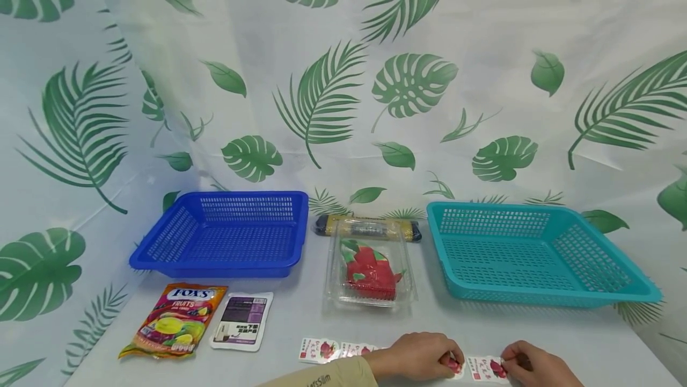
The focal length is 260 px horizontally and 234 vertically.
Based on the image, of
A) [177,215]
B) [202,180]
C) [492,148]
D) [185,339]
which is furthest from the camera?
[202,180]

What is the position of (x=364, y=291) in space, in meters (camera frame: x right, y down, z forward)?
(0.061, 0.209, 0.499)

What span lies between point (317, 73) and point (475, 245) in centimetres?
58.7

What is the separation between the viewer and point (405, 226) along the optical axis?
0.692 metres

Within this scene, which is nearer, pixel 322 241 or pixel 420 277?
pixel 420 277

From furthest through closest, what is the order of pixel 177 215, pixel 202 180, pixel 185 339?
1. pixel 202 180
2. pixel 177 215
3. pixel 185 339

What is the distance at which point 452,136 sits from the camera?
539 millimetres

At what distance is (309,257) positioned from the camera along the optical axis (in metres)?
0.650

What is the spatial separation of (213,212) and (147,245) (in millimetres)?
202

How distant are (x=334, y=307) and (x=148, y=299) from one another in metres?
0.414

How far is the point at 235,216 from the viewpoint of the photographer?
2.463 feet

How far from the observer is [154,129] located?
1.669 ft

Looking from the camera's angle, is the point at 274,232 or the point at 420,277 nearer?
the point at 420,277

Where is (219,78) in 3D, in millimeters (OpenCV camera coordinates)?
(-221, -249, 506)

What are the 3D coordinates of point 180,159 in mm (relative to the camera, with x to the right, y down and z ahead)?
(-358, -90, 610)

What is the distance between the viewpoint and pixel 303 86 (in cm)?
49.1

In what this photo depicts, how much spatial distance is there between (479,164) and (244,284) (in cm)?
61.0

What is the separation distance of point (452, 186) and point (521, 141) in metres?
0.175

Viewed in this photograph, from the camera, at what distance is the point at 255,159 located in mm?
647

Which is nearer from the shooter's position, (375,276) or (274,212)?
(375,276)

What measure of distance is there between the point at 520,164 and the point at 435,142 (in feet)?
0.681

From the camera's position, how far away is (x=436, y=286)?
570mm

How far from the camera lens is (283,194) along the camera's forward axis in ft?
2.405
